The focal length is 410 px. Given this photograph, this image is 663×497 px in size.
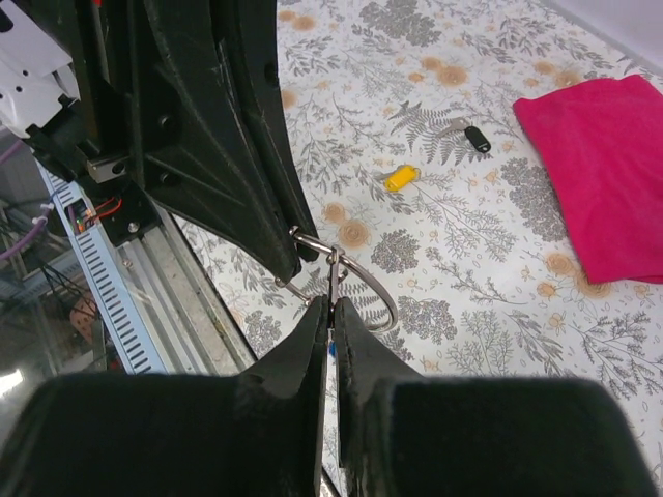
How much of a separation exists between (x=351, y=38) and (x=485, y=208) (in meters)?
0.380

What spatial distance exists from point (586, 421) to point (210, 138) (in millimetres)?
143

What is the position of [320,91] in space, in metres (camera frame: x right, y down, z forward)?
(-0.023, -0.252, 0.631)

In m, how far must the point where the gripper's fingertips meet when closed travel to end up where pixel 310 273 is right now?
0.354

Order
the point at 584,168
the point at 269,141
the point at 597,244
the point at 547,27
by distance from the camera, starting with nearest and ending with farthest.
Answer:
1. the point at 269,141
2. the point at 597,244
3. the point at 584,168
4. the point at 547,27

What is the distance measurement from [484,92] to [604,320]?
0.361 metres

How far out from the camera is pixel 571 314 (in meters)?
0.456

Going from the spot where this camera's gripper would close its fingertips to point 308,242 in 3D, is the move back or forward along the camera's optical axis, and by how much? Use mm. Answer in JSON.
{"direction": "forward", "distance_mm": 25}

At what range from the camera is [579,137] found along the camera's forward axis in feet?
1.729

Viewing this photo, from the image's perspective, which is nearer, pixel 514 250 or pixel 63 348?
pixel 514 250

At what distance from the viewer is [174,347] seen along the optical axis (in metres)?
0.474

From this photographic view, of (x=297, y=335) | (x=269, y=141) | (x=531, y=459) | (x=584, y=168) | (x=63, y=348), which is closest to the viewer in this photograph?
(x=531, y=459)

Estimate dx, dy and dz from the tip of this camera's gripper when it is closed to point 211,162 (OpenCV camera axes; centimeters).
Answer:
(-4.9, -5.6, 1.5)

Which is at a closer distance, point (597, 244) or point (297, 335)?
point (297, 335)

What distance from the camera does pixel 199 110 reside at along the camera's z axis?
14.0 centimetres

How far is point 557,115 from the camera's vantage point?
1.793 ft

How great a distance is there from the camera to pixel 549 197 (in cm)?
52.1

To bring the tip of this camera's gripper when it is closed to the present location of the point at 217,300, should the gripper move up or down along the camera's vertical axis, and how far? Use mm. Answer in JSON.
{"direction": "down", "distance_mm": 40}

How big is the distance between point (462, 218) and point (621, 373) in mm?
240

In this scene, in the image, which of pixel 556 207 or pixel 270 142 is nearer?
pixel 270 142

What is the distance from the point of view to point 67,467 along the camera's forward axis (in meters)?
0.030

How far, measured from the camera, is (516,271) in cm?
48.2

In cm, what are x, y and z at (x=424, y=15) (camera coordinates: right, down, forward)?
(15.3, -41.0, 69.0)

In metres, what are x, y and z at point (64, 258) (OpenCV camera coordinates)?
(-0.433, 0.008, 0.643)

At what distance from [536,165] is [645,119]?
5.92 inches

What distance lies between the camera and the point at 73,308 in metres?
0.629

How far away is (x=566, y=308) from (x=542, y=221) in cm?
11.4
